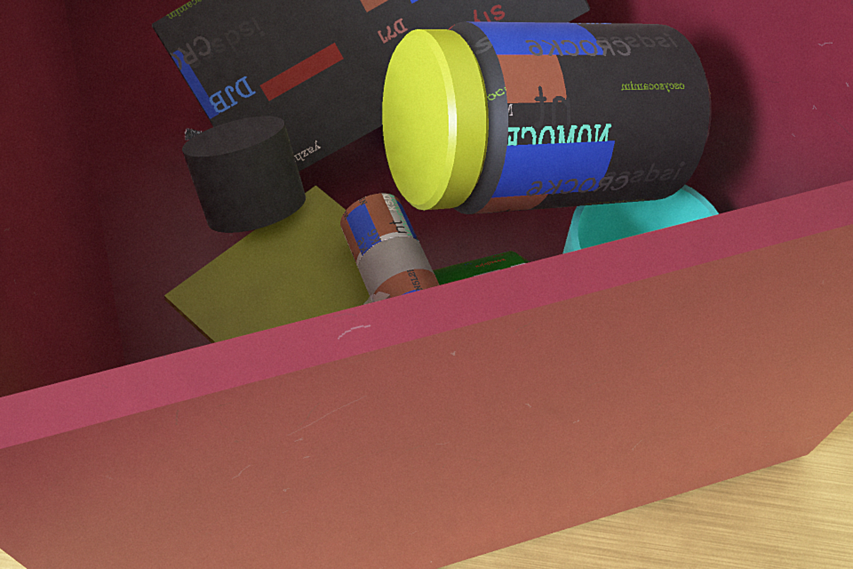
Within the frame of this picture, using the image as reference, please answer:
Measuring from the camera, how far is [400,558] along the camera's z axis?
37.7 centimetres

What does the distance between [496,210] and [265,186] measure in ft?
0.304

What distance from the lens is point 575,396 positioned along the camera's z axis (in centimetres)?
28.0

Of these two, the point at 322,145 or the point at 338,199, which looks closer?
the point at 322,145

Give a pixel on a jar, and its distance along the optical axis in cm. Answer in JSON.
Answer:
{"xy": [543, 115], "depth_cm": 33.2}

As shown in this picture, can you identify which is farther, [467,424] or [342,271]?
[342,271]

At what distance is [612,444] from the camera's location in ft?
1.094

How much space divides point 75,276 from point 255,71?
131 millimetres

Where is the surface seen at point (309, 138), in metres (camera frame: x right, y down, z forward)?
(-0.055, -0.069, 0.456)

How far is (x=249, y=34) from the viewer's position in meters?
0.441

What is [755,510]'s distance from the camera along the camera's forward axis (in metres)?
0.428

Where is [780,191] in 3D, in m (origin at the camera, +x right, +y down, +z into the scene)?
(0.141, -0.037, 0.386)

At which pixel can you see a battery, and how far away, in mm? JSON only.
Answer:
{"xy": [386, 246], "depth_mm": 364}

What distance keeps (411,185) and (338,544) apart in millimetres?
131

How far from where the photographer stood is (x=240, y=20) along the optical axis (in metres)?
0.439

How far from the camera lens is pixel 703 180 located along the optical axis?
1.464 feet

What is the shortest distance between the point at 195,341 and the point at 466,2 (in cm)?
20.2

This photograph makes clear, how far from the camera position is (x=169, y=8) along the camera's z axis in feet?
1.859

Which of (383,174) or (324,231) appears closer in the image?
(324,231)
